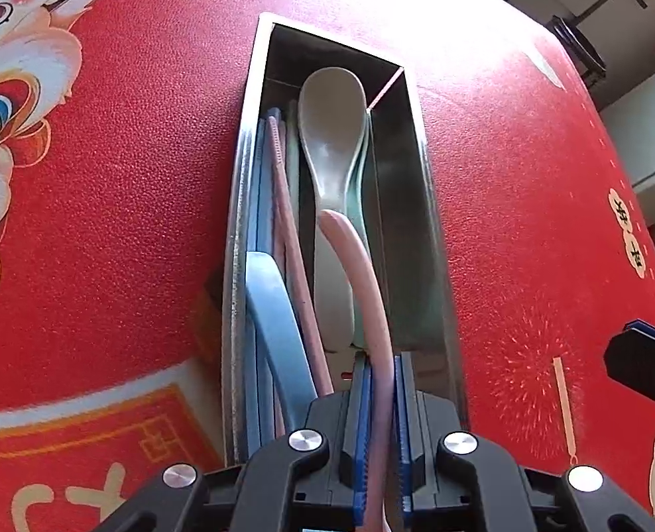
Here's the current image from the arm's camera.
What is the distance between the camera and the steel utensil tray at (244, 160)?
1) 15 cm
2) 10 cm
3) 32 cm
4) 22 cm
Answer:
1)
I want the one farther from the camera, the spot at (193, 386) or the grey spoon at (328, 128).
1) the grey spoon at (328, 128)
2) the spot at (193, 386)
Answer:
1)
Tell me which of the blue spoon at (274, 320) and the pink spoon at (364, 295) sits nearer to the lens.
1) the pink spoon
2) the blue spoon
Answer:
1)
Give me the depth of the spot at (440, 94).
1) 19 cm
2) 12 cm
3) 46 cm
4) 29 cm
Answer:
4)
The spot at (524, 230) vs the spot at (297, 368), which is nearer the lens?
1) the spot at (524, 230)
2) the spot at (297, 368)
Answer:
2)
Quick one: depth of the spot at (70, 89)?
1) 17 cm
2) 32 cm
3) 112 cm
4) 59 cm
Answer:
1)
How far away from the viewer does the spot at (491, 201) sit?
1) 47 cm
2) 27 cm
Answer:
2)
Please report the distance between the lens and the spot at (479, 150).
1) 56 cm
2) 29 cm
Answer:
2)
